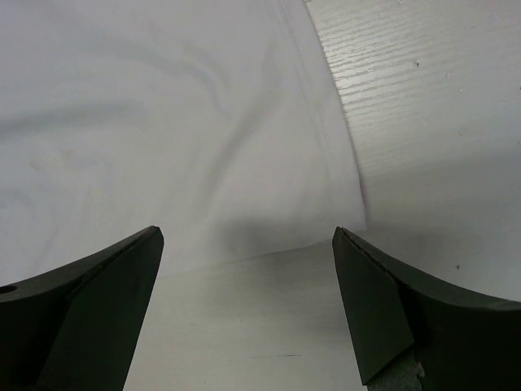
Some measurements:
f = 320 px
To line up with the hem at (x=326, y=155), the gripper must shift right.
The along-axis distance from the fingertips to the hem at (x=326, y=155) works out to 2.3 inches.
